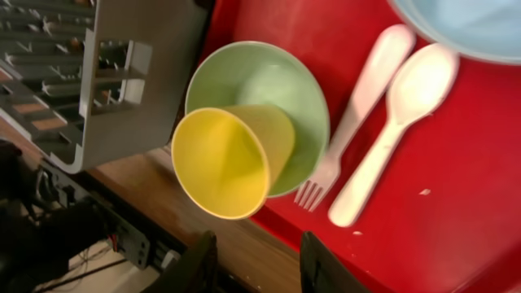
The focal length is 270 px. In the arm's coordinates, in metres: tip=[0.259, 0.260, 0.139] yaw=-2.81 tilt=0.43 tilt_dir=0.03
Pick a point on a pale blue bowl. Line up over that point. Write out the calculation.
Pale blue bowl: at (475, 25)
Going straight down, the gripper lands at: (317, 155)
Gap right in the image ≈ 0.083 m
Gap up in the image ≈ 0.084 m
Image right, in the arm's axes = (cos(yaw), sin(yaw)) = (cos(-2.81), sin(-2.81)) = (-0.946, -0.326)
Image up, in the arm's axes = (-sin(yaw), cos(yaw)) = (0.326, -0.946)
Move = gap right × image right + gap up × image up = 0.083 × (-0.946, -0.326) + 0.084 × (0.326, -0.946) = (-0.051, -0.107) m
Goal = tip + move = (0.259, 0.260) + (-0.051, -0.107) = (0.208, 0.153) m
Length of the move = √((-0.051)² + (-0.107)²) = 0.119 m
Lined up before moving (within 0.02 m)? 0.119 ≥ 0.02, so no
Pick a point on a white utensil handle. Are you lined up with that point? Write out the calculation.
White utensil handle: at (353, 195)
Going straight down, the gripper lands at: (317, 155)
Gap right in the image ≈ 0.026 m
Gap up in the image ≈ -0.044 m
Image right, in the arm's axes = (cos(yaw), sin(yaw)) = (cos(-2.81), sin(-2.81)) = (-0.946, -0.326)
Image up, in the arm's axes = (-sin(yaw), cos(yaw)) = (0.326, -0.946)
Move = gap right × image right + gap up × image up = 0.026 × (-0.946, -0.326) + (-0.044) × (0.326, -0.946) = (-0.039, 0.033) m
Goal = tip + move = (0.259, 0.260) + (-0.039, 0.033) = (0.220, 0.293) m
Length of the move = √((-0.039)² + 0.033²) = 0.051 m
Lined up (within 0.02 m)? 0.051 ≥ 0.02, so no
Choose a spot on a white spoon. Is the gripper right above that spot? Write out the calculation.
White spoon: at (424, 78)
Going straight down, the gripper lands at: (317, 155)
Gap right in the image ≈ 0.061 m
Gap up in the image ≈ 0.052 m
Image right, in the arm's axes = (cos(yaw), sin(yaw)) = (cos(-2.81), sin(-2.81)) = (-0.946, -0.326)
Image up, in the arm's axes = (-sin(yaw), cos(yaw)) = (0.326, -0.946)
Move = gap right × image right + gap up × image up = 0.061 × (-0.946, -0.326) + 0.052 × (0.326, -0.946) = (-0.041, -0.069) m
Goal = tip + move = (0.259, 0.260) + (-0.041, -0.069) = (0.218, 0.191) m
Length of the move = √((-0.041)² + (-0.069)²) = 0.080 m
Lined up (within 0.02 m)? 0.080 ≥ 0.02, so no
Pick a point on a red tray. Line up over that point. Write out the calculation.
Red tray: at (436, 244)
Going straight down, the gripper lands at: (317, 155)
Gap right in the image ≈ 0.093 m
Gap up in the image ≈ -0.076 m
Image right, in the arm's axes = (cos(yaw), sin(yaw)) = (cos(-2.81), sin(-2.81)) = (-0.946, -0.326)
Image up, in the arm's axes = (-sin(yaw), cos(yaw)) = (0.326, -0.946)
Move = gap right × image right + gap up × image up = 0.093 × (-0.946, -0.326) + (-0.076) × (0.326, -0.946) = (-0.113, 0.042) m
Goal = tip + move = (0.259, 0.260) + (-0.113, 0.042) = (0.146, 0.302) m
Length of the move = √((-0.113)² + 0.042²) = 0.121 m
Lined up before moving (within 0.02 m)? 0.121 ≥ 0.02, so no
